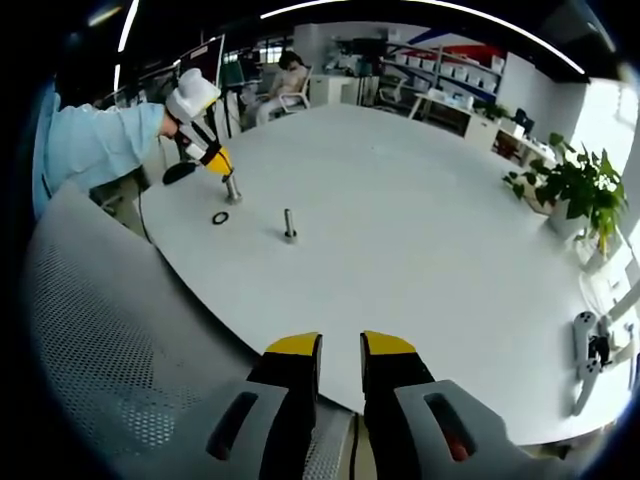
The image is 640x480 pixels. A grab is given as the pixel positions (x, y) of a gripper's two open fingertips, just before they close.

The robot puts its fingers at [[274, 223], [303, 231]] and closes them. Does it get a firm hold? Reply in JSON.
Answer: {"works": true}

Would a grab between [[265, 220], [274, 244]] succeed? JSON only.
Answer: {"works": false, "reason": "misses"}

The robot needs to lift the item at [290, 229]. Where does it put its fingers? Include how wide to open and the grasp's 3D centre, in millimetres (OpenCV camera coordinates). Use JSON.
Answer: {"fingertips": [[282, 237], [296, 215]], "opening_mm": 50, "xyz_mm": [-65, -21, 313]}

